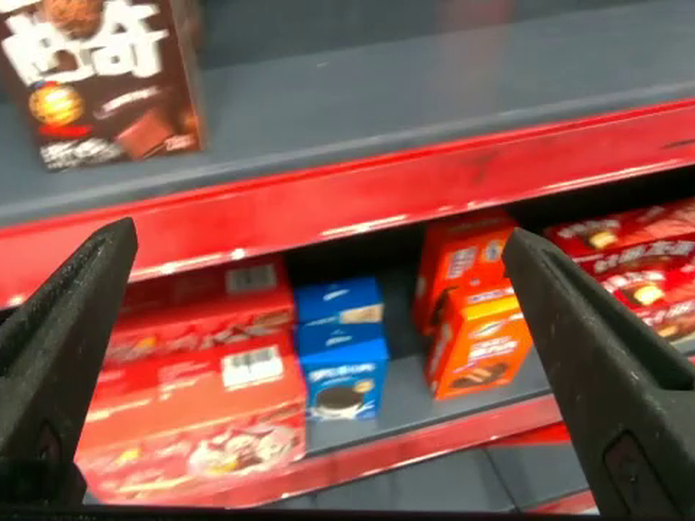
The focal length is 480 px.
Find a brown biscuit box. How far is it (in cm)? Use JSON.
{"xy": [94, 57], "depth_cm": 21.9}
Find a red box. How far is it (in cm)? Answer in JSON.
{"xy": [197, 413], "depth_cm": 43.3}
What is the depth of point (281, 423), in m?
0.458
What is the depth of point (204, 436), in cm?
43.8
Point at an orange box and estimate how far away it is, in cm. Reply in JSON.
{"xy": [482, 340], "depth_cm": 49.6}
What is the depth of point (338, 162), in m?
0.251
